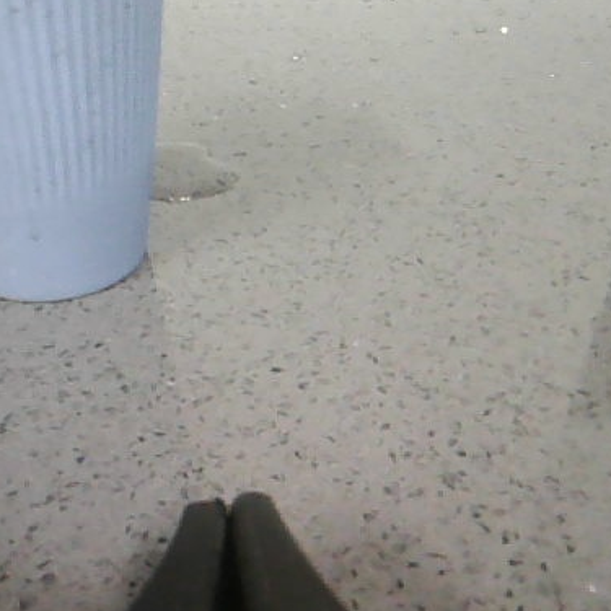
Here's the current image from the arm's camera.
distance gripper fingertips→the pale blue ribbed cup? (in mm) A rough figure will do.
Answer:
118
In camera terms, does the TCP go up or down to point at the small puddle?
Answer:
up
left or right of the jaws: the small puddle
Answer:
left
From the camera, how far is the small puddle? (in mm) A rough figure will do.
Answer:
293
